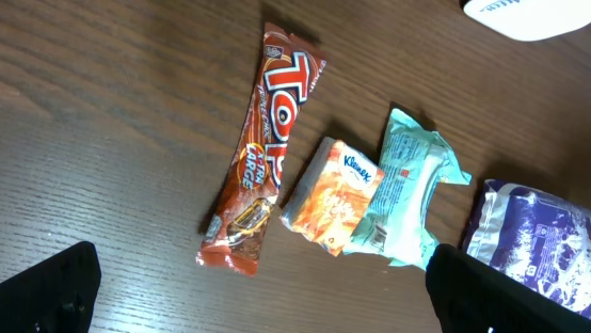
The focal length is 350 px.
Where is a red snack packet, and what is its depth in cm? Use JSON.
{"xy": [292, 65], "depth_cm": 22.6}
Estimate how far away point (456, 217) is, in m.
0.33
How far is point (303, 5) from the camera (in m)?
0.26
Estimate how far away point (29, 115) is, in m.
0.21
